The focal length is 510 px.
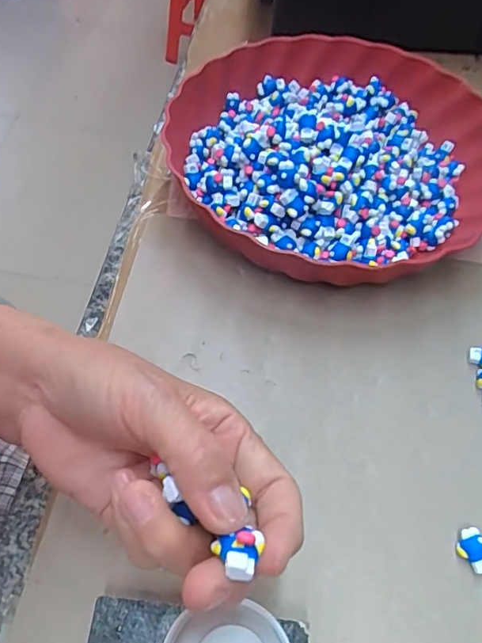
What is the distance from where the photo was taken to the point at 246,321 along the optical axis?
340 mm

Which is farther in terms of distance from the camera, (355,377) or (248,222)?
(248,222)

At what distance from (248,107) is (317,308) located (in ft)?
0.631

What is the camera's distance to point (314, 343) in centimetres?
33.6

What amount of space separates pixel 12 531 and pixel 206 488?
155 millimetres

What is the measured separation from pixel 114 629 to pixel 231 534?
10.0 centimetres

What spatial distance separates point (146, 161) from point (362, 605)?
364 millimetres

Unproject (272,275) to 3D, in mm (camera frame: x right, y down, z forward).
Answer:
(22, -31, 371)

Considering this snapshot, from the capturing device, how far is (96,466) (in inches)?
7.96

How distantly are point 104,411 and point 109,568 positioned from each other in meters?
0.110

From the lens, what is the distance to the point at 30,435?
0.205 metres

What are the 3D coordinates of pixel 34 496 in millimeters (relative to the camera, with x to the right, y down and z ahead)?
(-115, 97, 265)

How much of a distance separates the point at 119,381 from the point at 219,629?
0.104m

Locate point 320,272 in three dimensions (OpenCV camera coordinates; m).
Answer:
(0.048, -0.029, 0.324)

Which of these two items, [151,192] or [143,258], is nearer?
[143,258]

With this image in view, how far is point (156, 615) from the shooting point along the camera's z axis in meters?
0.214

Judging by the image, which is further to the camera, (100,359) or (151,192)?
(151,192)

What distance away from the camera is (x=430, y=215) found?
394 millimetres

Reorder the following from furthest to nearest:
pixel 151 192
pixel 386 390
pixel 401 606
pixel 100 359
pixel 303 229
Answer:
pixel 151 192, pixel 303 229, pixel 386 390, pixel 401 606, pixel 100 359

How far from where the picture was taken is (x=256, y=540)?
6.30 inches

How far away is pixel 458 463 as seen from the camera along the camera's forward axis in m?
0.298

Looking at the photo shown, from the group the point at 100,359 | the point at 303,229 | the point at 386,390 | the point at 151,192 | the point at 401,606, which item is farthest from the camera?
the point at 151,192

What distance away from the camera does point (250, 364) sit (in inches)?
12.58
